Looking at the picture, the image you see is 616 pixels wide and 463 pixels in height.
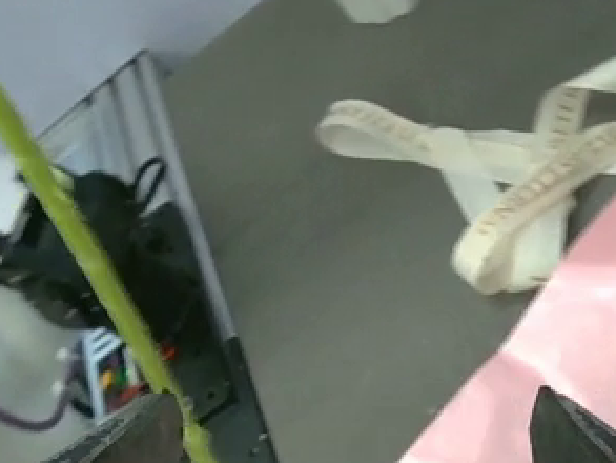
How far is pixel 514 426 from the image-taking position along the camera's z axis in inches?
15.53

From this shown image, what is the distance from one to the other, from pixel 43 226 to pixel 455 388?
0.843ft

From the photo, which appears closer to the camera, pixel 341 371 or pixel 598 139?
pixel 598 139

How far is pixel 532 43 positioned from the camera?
1.777ft

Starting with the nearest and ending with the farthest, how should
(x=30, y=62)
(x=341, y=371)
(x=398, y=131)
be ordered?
(x=341, y=371)
(x=398, y=131)
(x=30, y=62)

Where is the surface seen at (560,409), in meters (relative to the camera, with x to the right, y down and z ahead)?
(0.040, 0.028, 0.127)

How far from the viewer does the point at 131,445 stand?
117mm

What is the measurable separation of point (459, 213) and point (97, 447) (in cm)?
41.9

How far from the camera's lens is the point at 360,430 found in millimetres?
476

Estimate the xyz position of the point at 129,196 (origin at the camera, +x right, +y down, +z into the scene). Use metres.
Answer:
(-0.113, -0.021, 0.540)

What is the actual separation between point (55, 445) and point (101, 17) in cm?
38.4

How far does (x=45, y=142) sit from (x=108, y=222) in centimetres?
35.1

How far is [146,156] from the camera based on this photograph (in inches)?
28.54

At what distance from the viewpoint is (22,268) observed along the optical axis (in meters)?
0.488

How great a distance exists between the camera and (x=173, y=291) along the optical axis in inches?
22.81

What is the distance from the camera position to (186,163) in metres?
0.696

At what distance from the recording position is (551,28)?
0.538 meters

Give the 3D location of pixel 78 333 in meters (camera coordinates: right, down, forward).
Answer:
(-0.180, 0.082, 0.663)

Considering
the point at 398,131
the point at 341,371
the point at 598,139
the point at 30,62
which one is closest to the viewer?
the point at 598,139

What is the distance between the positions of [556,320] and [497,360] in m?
0.036

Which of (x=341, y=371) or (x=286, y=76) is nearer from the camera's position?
(x=341, y=371)

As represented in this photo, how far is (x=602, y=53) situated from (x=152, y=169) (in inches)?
14.94
